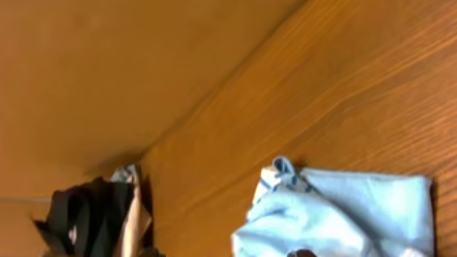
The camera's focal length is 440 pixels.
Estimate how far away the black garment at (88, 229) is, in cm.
84.4
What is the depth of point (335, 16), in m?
0.507
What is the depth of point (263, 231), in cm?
47.7
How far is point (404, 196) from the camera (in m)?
0.380
